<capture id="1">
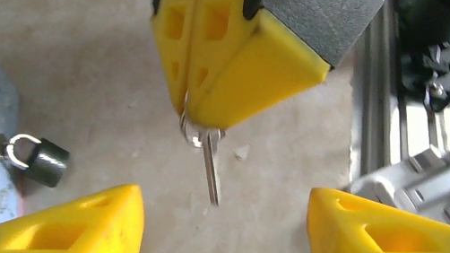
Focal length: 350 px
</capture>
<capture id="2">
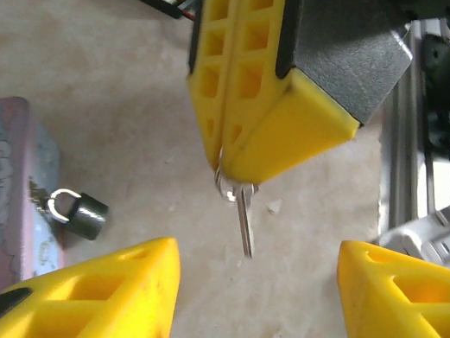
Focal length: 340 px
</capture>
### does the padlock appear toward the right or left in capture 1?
Left.

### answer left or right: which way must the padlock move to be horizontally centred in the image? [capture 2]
Right.

